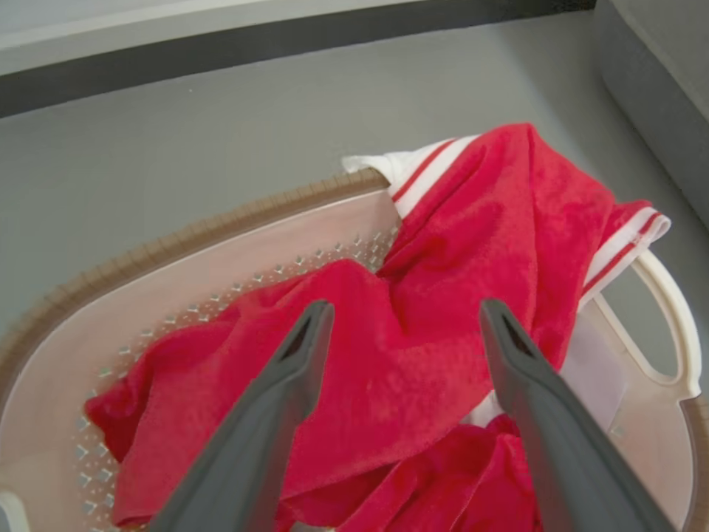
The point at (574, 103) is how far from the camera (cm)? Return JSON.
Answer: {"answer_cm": 44.2}
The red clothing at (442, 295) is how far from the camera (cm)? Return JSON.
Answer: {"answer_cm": 17.9}
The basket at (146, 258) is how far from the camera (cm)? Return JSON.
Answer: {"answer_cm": 17.0}
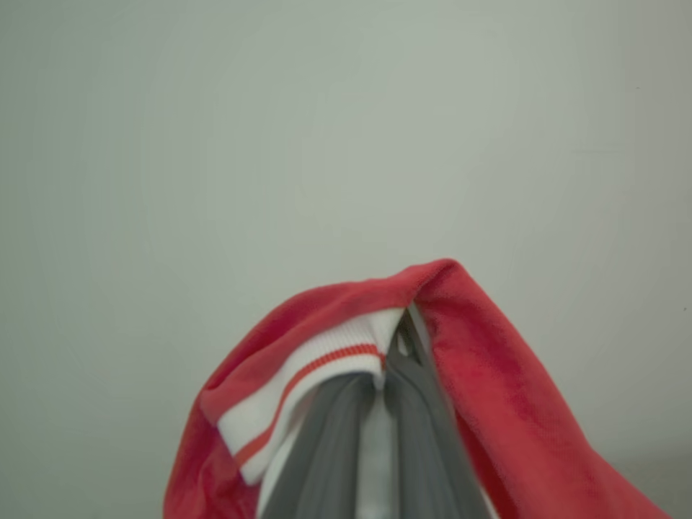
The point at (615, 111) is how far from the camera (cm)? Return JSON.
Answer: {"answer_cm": 55.4}
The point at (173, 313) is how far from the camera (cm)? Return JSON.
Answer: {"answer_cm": 69.1}
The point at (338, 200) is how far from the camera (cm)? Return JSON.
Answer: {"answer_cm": 63.9}
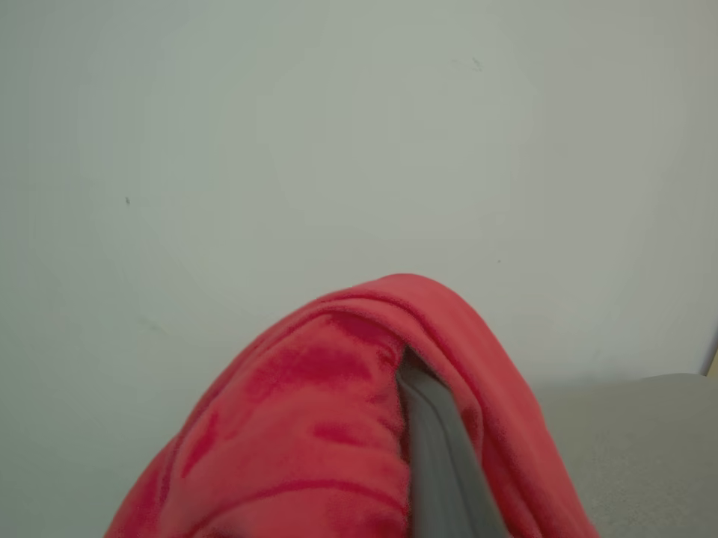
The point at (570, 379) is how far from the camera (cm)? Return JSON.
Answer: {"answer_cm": 72.9}
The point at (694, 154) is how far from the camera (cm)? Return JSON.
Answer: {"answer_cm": 64.8}
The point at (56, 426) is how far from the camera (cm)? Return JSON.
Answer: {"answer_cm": 49.4}
